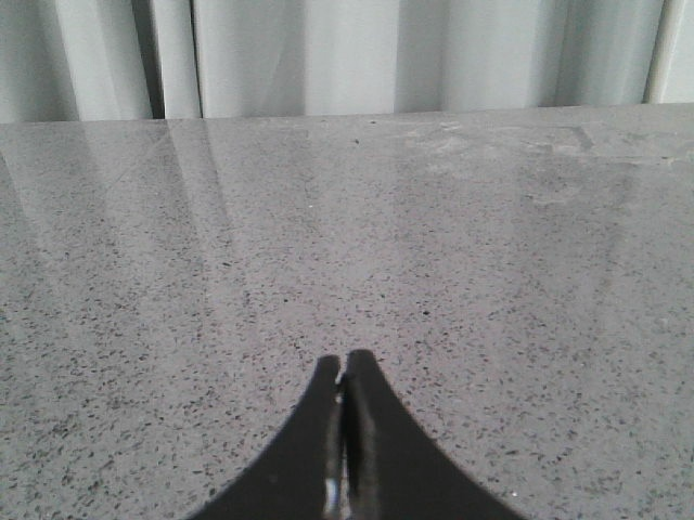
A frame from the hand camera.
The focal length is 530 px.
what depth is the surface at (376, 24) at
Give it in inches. 23.5 inches
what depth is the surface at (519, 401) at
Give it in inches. 8.5 inches
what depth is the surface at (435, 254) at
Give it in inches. 12.9 inches
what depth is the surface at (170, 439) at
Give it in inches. 8.1 inches
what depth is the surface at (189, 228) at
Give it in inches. 14.6 inches
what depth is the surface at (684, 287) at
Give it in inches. 11.3 inches
